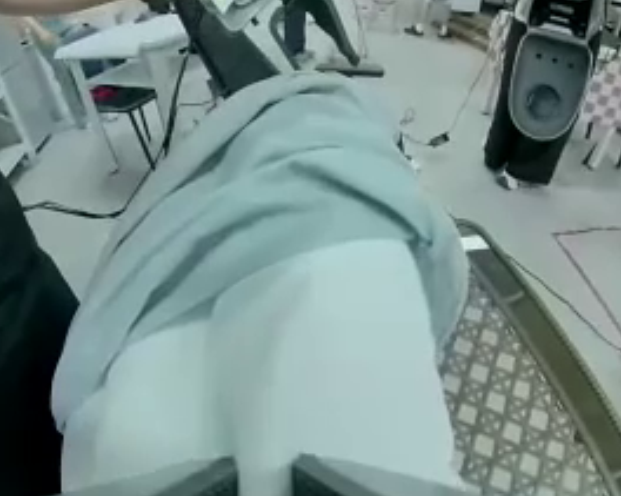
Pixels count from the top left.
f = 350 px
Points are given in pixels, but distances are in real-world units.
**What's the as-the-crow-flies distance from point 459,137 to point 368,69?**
roughly 1.33 m

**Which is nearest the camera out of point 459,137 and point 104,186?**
point 104,186

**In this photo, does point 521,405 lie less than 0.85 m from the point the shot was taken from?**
yes

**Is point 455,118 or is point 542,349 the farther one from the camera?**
point 455,118

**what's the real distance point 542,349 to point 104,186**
roughly 2.24 m

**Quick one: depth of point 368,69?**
roughly 1.22 m

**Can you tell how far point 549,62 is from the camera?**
roughly 1.37 m

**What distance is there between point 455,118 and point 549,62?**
roughly 1.12 m

